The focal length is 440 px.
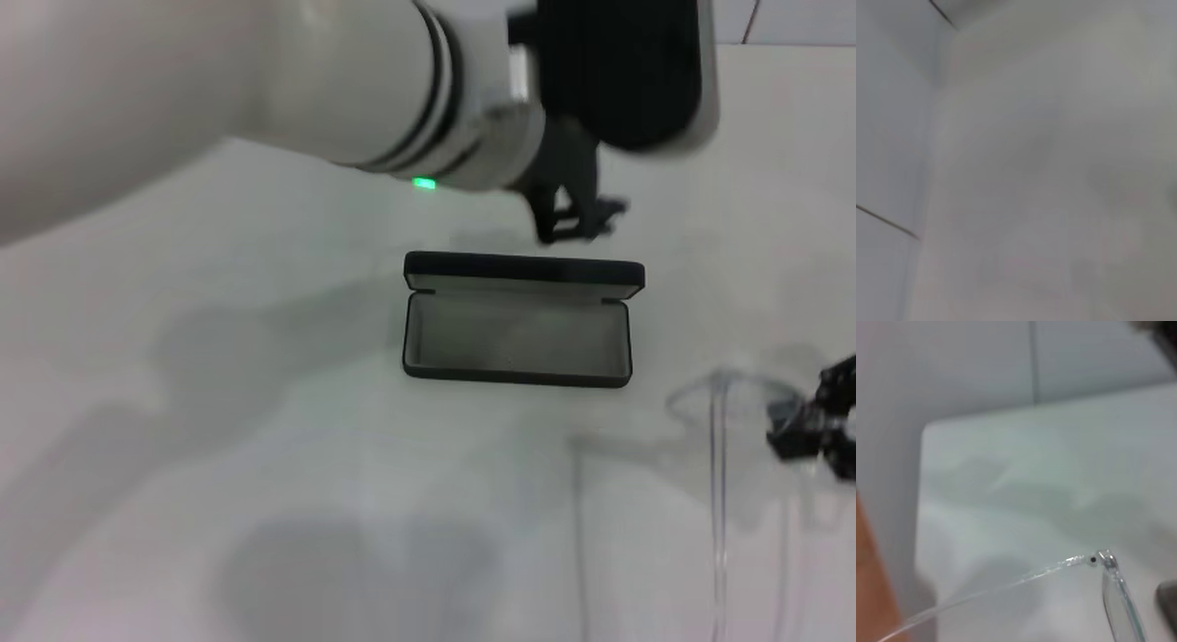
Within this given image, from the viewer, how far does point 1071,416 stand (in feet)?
2.454

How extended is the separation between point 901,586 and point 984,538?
67.1cm

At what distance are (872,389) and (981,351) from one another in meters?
0.209

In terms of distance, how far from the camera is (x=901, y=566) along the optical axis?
106.5 centimetres

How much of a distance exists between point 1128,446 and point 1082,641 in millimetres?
341

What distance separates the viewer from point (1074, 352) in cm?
83.6

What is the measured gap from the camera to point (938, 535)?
20.90 inches

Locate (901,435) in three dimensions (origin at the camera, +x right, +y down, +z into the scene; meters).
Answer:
(-0.223, -0.089, 0.868)

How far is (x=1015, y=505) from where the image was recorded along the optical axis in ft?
1.847

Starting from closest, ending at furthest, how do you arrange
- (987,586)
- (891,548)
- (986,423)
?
(987,586), (986,423), (891,548)

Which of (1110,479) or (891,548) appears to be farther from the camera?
(891,548)

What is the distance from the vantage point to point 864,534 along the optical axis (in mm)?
1765

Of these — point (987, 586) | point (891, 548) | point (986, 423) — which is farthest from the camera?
point (891, 548)

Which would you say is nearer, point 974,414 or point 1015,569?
point 1015,569

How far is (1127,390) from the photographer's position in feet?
2.683

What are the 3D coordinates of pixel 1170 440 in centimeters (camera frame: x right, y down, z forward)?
(23.2, -6.2, 65.2)

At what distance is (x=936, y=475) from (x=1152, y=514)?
307mm

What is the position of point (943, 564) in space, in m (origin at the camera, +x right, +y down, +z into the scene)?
(-0.081, 0.093, 0.491)

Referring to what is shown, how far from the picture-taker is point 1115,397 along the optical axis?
0.798 m

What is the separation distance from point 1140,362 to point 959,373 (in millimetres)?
356

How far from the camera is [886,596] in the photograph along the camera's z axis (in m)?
1.482

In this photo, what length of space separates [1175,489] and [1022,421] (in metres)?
0.302
